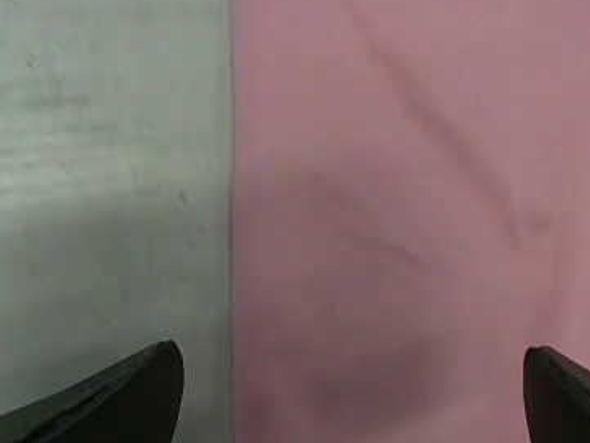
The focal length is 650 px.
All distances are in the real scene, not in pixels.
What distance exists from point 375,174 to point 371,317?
4.2 cm

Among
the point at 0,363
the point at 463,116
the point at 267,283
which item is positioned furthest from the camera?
the point at 463,116

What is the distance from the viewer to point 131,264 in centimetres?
16.5

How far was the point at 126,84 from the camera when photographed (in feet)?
0.55

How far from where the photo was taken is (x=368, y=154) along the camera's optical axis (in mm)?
186

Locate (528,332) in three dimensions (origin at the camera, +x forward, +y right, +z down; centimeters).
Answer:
(20.3, 7.7, 3.7)

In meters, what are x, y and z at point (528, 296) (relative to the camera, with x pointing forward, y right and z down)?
(0.204, 0.077, 0.025)

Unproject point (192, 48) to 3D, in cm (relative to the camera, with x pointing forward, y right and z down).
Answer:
(17.1, -2.5, -4.3)

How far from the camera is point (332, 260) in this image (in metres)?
0.18

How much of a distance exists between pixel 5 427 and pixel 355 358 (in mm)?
106

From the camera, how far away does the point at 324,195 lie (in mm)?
181

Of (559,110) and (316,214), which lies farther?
(559,110)

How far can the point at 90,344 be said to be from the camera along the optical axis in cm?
16.2

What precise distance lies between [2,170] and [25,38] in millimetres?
31

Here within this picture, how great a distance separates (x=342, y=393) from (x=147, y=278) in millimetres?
63

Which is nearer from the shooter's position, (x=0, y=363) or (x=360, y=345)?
(x=0, y=363)

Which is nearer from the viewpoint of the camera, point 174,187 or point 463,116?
point 174,187

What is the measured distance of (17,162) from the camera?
158mm

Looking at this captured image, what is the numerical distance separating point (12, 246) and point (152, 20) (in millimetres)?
64

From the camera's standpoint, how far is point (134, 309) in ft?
0.54

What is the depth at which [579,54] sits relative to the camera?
212 mm

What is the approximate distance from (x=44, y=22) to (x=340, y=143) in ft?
0.25

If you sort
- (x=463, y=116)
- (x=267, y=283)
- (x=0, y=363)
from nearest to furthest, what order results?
(x=0, y=363)
(x=267, y=283)
(x=463, y=116)
